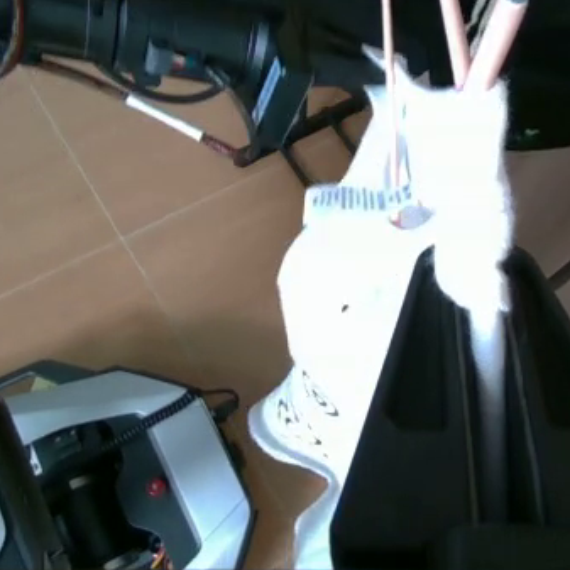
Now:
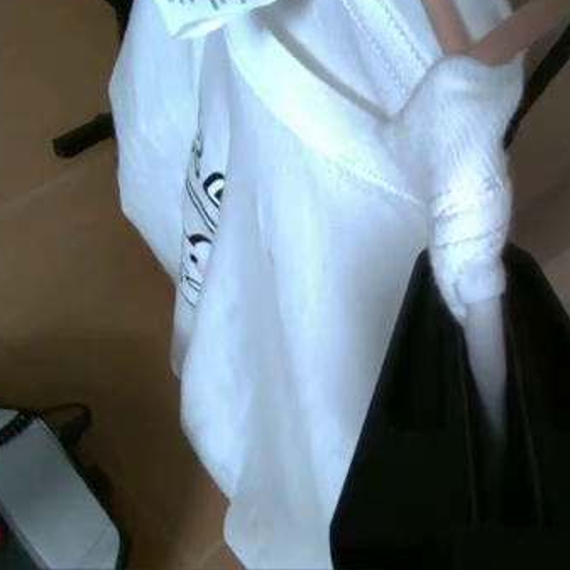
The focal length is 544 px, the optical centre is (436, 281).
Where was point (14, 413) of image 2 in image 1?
[183, 391]
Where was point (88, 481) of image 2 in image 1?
[231, 457]
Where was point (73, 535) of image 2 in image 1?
[216, 499]
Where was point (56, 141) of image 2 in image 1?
[236, 152]
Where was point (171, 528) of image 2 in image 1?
[287, 506]
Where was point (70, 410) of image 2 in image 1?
[223, 394]
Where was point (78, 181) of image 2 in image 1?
[249, 189]
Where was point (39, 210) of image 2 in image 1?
[216, 212]
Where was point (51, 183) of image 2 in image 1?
[228, 189]
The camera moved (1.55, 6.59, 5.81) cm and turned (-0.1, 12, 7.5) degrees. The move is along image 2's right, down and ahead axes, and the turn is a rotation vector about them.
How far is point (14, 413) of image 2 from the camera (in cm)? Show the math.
Same point in image 1: (183, 391)
Lens distortion: too large to triangulate
Depth ≈ 77.7 cm
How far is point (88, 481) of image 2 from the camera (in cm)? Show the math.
Same point in image 1: (231, 457)
Lens distortion: too large to triangulate
Depth ≈ 79.8 cm
